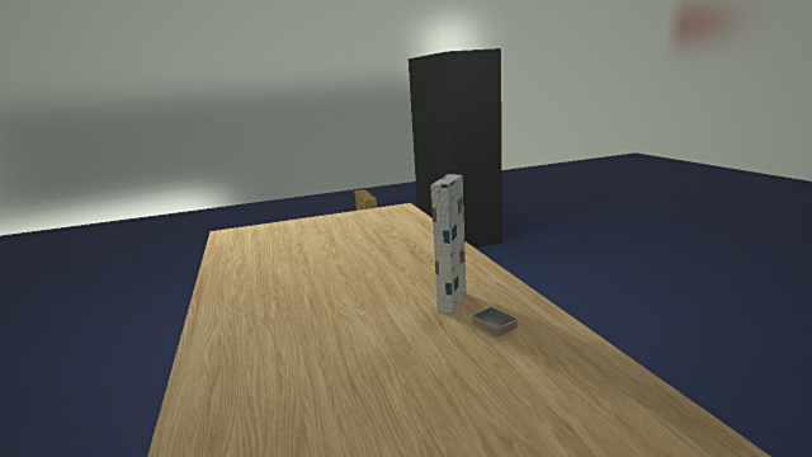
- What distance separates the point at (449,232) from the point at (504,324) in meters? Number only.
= 0.186
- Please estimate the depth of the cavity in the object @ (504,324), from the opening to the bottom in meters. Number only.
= 0.013
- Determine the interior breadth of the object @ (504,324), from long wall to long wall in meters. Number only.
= 0.048
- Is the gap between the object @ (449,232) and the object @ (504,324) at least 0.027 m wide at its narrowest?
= yep
